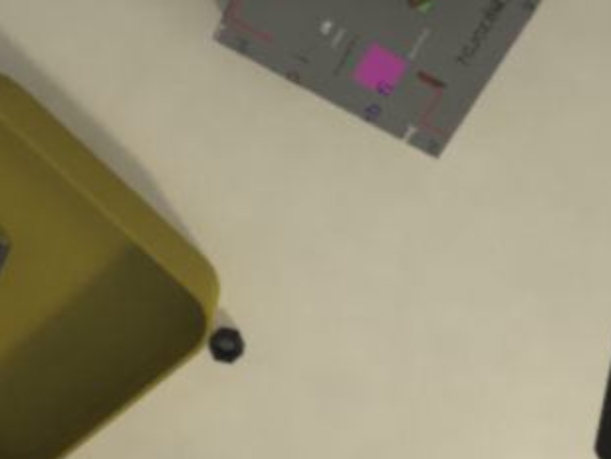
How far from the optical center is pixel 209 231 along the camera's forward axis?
47.1 cm

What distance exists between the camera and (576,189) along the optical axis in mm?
457

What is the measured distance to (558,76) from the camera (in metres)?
0.43

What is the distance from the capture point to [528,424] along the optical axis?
52.8 centimetres

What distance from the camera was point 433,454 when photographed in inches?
21.26

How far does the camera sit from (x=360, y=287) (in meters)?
0.49

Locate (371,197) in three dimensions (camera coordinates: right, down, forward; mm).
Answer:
(37, -18, 461)

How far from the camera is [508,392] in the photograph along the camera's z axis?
517mm

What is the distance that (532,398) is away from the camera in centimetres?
51.9
